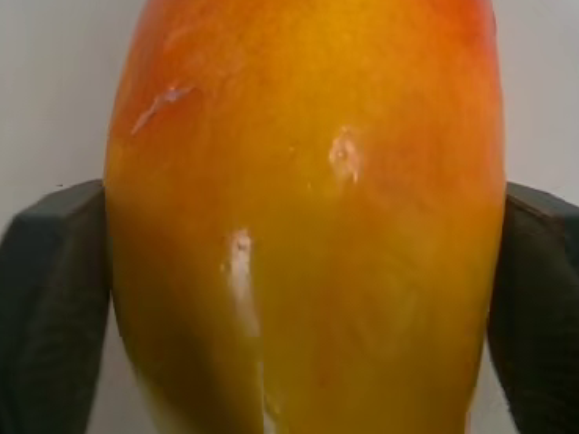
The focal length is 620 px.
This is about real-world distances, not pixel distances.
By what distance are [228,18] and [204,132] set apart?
0.58 inches

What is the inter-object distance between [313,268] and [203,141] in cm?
1.9

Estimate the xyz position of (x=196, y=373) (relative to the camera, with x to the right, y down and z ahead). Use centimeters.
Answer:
(-1.1, 1.8, 7.1)

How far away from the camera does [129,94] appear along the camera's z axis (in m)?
0.079

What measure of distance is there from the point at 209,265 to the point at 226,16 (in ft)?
0.098

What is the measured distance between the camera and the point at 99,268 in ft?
0.262

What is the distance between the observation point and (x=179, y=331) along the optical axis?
0.072 m

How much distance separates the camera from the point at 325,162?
6.7 centimetres

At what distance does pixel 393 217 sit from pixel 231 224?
0.018 meters

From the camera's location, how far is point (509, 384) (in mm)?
84

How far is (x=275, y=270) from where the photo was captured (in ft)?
0.218

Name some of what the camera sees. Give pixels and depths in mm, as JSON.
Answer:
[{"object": "orange-yellow mango", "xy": [303, 179], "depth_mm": 67}]

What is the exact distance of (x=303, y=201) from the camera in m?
0.067

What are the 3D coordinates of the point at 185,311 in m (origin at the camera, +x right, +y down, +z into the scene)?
(-0.012, 0.010, 0.071)

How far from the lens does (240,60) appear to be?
0.232ft
